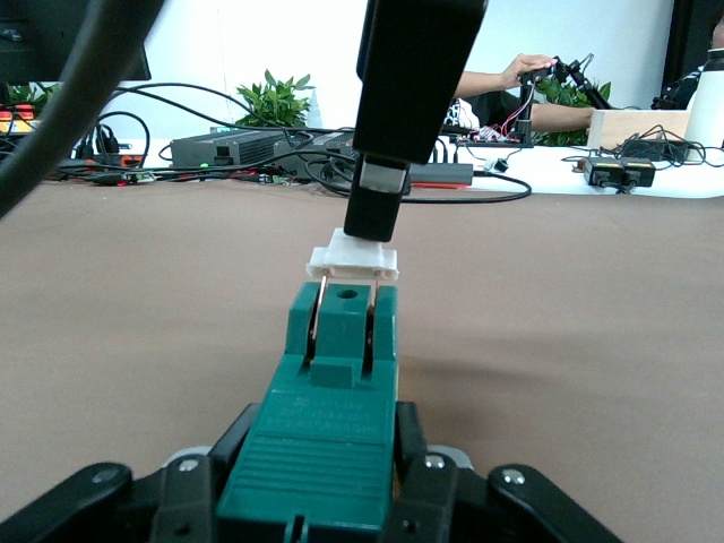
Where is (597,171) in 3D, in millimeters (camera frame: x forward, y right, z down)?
(673, 359, -163)

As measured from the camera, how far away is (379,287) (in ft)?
0.621

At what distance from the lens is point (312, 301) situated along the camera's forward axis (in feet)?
0.572

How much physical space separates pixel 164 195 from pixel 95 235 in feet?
0.573

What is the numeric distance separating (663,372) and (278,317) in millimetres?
206

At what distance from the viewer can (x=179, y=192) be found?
58.2cm

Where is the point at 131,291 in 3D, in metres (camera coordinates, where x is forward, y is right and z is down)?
(0.299, -0.160, 0.010)

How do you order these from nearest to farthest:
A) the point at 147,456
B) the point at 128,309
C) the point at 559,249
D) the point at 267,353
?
the point at 147,456
the point at 267,353
the point at 128,309
the point at 559,249

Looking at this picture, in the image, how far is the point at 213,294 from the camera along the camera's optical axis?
0.295m

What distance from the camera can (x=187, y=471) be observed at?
0.112 m

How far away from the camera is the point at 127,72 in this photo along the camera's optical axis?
86 mm

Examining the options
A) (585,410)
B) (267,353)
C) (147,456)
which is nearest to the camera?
(147,456)

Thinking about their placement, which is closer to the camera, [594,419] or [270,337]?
[594,419]

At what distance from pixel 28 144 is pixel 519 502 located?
0.135 metres

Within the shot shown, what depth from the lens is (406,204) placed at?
525 millimetres

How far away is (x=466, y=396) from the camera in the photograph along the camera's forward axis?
196 millimetres

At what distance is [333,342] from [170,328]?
0.442 ft

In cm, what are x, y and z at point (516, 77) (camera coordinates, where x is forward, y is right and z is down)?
(138.9, 48.2, -63.5)

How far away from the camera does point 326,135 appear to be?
0.807 m

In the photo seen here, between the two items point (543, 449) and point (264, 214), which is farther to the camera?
point (264, 214)

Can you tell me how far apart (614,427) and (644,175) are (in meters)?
0.629
